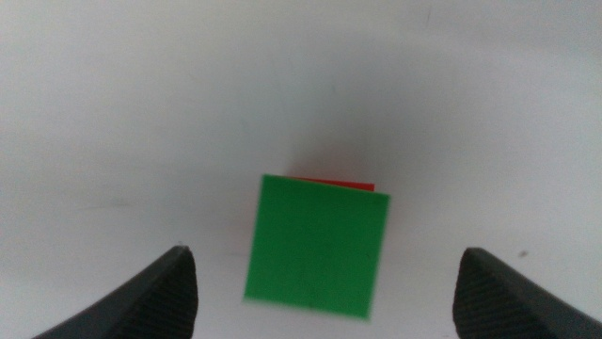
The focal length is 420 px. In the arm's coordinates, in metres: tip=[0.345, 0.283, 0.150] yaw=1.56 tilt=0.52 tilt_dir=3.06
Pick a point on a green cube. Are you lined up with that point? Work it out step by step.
Green cube: at (317, 246)
Spot straight below the gripper: (312, 276)
Offset right in the image ≈ 0.002 m
Offset up in the image ≈ 0.011 m
Image right, in the arm's axes = (cos(yaw), sin(yaw)) = (cos(1.56), sin(1.56)) = (0.011, 1.000)
Image up, in the arm's axes = (-sin(yaw), cos(yaw)) = (-1.000, 0.011)
Move = offset right · image right + offset up · image up = 0.002 · (0.011, 1.000) + 0.011 · (-1.000, 0.011) = (-0.011, 0.002) m
Goal = tip + move = (0.345, 0.283) + (-0.011, 0.002) = (0.334, 0.285) m
Distance to move = √((-0.011)² + 0.002²) = 0.011 m
Lined up (within 0.02 m)? 0.011 < 0.02, so yes
